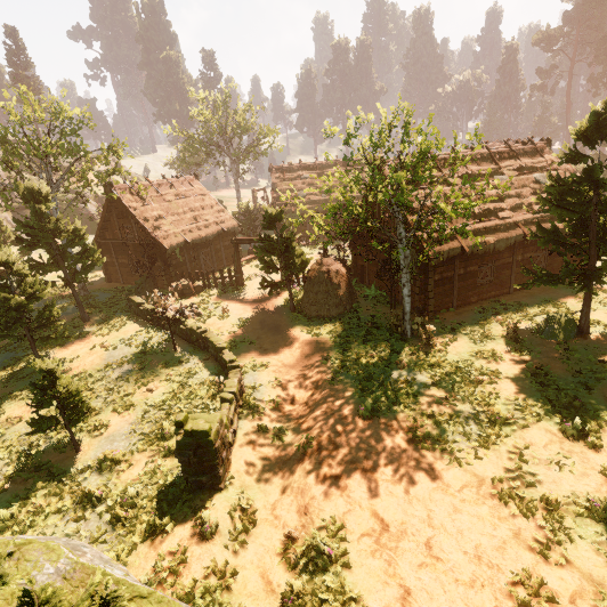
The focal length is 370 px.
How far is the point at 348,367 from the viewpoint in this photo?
1590 cm

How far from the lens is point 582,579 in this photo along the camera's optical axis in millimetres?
7268

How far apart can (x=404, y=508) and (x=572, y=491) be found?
4184 mm

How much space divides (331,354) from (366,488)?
7.53 metres

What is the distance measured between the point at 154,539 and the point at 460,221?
1833 cm

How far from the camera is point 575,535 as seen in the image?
26.4ft

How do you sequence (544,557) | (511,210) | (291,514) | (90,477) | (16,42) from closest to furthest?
(544,557), (291,514), (90,477), (511,210), (16,42)

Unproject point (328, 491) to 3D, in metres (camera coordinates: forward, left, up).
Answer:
(10.36, -0.71, -5.26)

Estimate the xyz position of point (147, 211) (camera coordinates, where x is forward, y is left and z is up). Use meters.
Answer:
(27.60, 11.63, 6.92)

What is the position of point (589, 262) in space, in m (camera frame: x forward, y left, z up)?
(14.28, -11.49, 1.64)

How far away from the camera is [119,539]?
9.68 meters

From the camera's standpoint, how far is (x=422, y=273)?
18238 mm

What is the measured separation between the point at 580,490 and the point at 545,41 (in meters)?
83.2

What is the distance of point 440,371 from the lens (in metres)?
14.8

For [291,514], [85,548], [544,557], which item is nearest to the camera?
[85,548]

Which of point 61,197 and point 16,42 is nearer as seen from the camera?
point 61,197

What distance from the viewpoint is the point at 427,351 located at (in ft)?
52.5

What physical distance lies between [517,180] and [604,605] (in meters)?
20.1

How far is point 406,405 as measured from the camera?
43.2 feet

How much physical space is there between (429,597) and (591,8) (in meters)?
89.5

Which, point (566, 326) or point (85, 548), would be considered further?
point (566, 326)

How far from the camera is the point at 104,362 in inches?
729

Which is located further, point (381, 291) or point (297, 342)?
point (381, 291)
